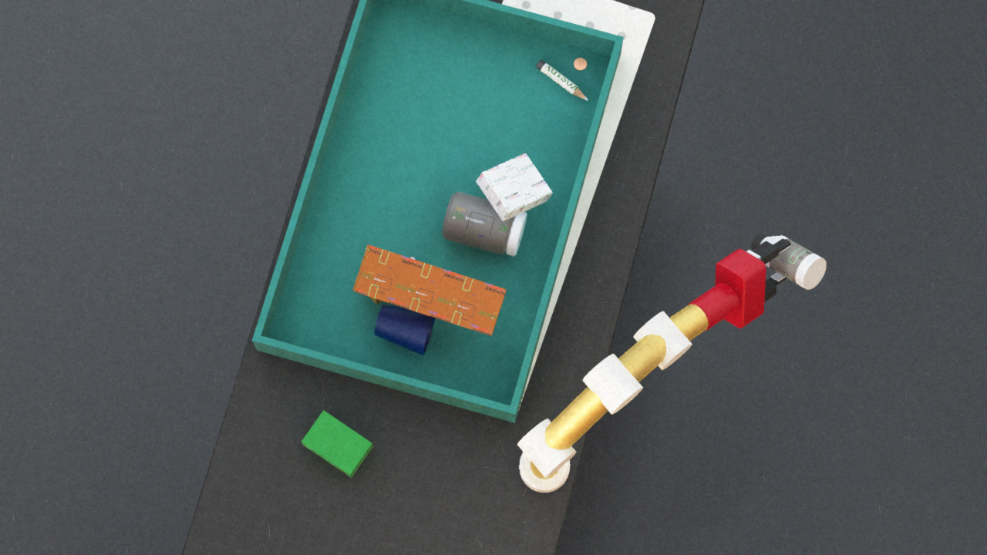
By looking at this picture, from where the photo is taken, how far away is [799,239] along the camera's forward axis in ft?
13.333

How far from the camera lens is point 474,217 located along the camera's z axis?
3334 millimetres

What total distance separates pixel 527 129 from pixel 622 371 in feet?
1.772

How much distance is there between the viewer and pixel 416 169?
3428 mm

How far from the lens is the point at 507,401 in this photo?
3346mm

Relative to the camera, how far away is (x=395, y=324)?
10.865 feet

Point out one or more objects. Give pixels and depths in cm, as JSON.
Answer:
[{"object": "jar", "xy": [481, 225], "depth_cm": 333.3}, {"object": "marker", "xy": [560, 79], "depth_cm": 344.5}]

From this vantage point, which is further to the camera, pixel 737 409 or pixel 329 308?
pixel 737 409

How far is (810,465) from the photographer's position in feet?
13.024

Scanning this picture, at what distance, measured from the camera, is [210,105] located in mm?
4125

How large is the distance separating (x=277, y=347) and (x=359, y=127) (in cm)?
38.0

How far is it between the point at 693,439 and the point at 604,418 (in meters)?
0.161

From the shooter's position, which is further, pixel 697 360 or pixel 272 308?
pixel 697 360

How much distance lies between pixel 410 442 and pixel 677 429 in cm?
78.9

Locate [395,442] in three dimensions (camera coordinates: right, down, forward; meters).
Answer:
(-0.144, 0.245, 3.336)

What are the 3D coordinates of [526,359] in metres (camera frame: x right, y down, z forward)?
(0.048, 0.120, 3.287)

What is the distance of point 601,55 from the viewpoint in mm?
3469
